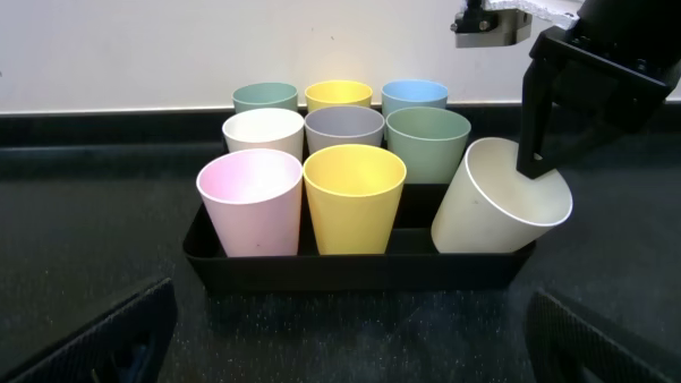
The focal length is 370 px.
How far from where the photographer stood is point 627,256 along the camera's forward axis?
0.322 m

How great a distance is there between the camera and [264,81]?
0.465 metres

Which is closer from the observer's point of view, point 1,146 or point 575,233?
point 575,233

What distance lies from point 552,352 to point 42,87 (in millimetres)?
608

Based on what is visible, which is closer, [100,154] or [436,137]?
[436,137]

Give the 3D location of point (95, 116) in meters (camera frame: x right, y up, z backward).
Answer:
(-0.328, 0.101, -0.479)

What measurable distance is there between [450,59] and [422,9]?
0.070 m

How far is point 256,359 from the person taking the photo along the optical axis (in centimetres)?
24.5

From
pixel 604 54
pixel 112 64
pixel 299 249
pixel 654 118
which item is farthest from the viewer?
pixel 654 118

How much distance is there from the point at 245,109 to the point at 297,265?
18.9 centimetres

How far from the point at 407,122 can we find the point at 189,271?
0.800ft

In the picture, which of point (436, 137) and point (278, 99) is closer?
point (436, 137)

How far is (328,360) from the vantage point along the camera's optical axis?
0.804 feet

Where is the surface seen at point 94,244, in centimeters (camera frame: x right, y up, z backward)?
(-23.6, -5.1, -34.3)

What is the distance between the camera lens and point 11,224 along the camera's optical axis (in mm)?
368

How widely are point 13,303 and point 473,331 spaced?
35.7 cm

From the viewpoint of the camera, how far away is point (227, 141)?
0.323m

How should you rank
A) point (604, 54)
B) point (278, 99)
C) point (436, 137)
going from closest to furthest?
point (604, 54) < point (436, 137) < point (278, 99)

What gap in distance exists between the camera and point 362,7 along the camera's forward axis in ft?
1.386

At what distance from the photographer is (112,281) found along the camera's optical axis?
303 millimetres

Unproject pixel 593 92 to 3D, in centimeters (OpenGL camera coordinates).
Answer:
(13.2, 5.2, -19.5)

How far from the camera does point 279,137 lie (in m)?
0.316

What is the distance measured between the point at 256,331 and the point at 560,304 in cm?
22.3
